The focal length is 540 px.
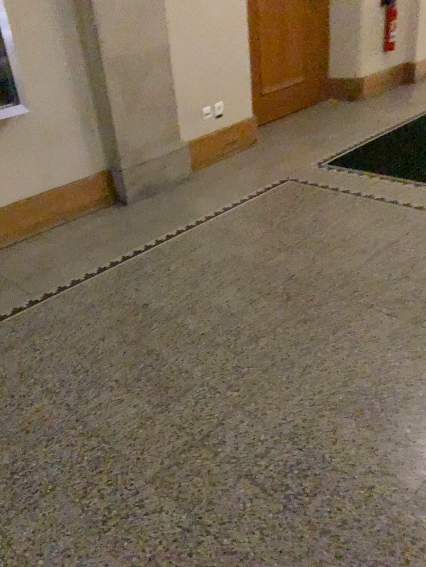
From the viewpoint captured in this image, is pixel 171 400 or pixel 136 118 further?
pixel 136 118

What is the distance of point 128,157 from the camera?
11.4 ft

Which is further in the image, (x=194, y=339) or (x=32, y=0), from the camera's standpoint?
(x=32, y=0)

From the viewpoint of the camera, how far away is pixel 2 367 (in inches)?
84.5

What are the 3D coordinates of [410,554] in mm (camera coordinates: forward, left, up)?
(1356, -493, -678)

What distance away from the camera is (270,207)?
328 centimetres

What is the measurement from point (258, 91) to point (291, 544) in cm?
393

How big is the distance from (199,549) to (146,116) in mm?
2766

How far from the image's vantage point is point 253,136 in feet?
14.8

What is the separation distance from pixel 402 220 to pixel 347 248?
1.48 feet

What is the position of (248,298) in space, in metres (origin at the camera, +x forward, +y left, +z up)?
(2.42, -0.16, -0.07)

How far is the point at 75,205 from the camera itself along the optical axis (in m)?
3.42

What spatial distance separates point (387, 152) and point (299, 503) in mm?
3074

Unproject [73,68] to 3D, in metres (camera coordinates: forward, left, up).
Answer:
(3.17, 0.83, 1.28)

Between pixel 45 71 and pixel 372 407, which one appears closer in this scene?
pixel 372 407

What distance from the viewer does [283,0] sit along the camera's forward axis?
15.5 feet

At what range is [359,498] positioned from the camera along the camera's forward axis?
4.92 ft

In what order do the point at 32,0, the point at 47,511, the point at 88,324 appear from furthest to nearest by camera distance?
the point at 32,0
the point at 88,324
the point at 47,511

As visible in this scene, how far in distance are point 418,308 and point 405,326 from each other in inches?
5.5

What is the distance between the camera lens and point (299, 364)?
79.2 inches

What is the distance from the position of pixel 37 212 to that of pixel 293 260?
1607 millimetres

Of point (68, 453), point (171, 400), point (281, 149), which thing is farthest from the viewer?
point (281, 149)

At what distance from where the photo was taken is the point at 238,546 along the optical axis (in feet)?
4.64
